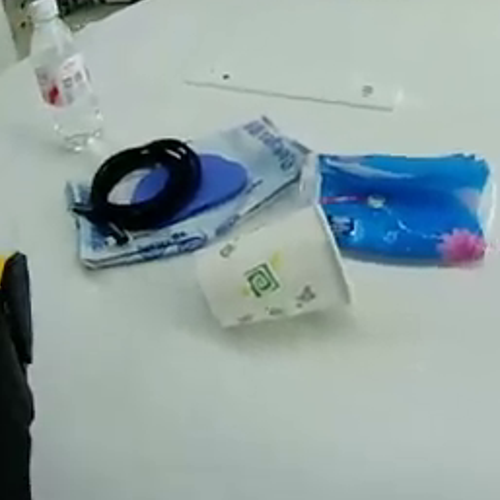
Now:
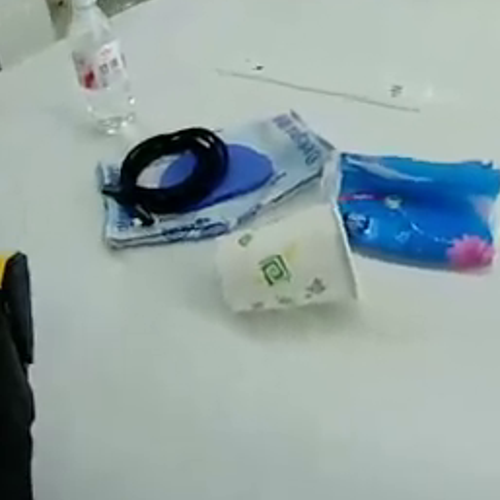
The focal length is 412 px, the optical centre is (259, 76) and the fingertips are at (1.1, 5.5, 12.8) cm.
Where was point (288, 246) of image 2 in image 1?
[272, 255]
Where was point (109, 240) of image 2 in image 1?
[84, 261]
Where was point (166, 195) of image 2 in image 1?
[140, 210]
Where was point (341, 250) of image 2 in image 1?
[330, 255]
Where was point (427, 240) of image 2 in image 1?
[415, 237]
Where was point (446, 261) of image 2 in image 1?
[437, 258]
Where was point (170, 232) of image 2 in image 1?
[145, 250]
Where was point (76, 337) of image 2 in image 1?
[57, 364]
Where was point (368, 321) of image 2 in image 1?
[361, 326]
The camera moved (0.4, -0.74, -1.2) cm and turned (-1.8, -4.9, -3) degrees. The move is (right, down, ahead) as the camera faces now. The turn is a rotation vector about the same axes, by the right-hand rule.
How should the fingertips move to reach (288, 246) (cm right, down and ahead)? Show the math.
Match in image 1: (272, 255)
Lens distortion: too large to triangulate
Depth by eye ~ 23.9 cm
Right of the camera ~ 1.8 cm
Down from the camera ~ 10.5 cm
From the fingertips = (right, down, depth) - fingertips = (1.8, 10.5, 23.9) - (1.1, 5.5, 12.8) = (0.7, 5.0, 11.1) cm
Between the fingers? no
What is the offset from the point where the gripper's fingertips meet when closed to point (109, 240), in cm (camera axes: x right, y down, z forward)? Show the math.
Match in image 1: (84, 261)
Lens distortion: too large to triangulate
Depth by eye ~ 32.8 cm
Right of the camera ~ -13.2 cm
Down from the camera ~ 14.5 cm
From the fingertips = (right, down, depth) - fingertips = (-13.2, 14.5, 32.8) - (1.1, 5.5, 12.8) = (-14.3, 9.0, 20.0) cm
Between the fingers? no
